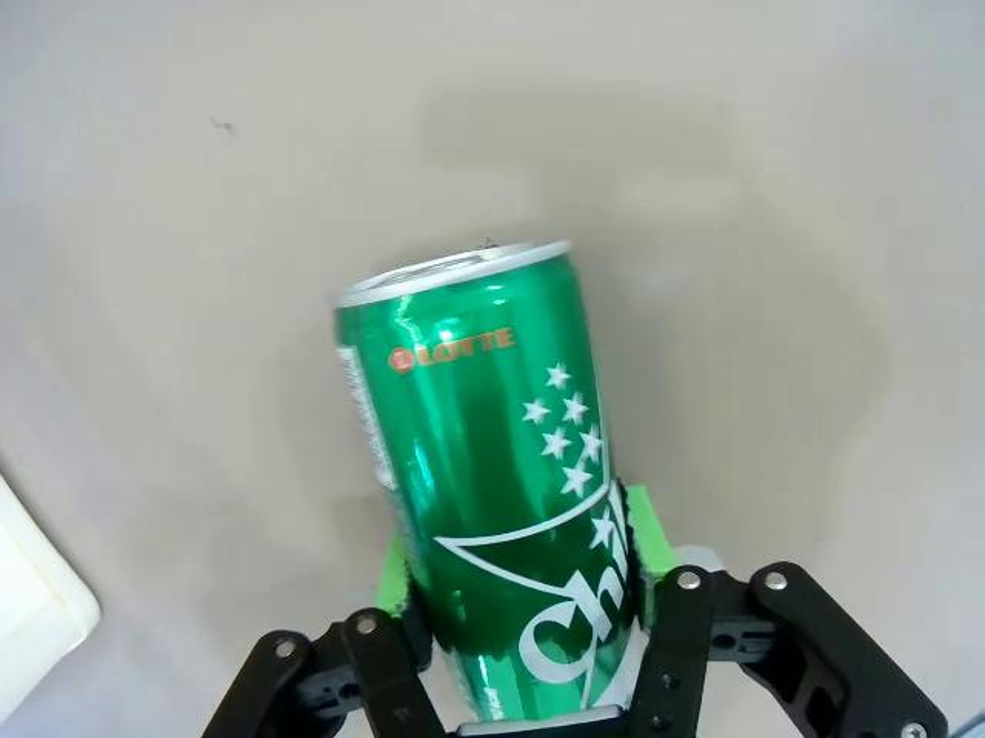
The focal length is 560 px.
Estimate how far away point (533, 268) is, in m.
0.097
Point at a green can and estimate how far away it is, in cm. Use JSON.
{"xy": [467, 349], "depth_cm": 9.5}
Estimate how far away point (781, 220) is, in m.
0.128
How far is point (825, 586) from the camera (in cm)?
15.8
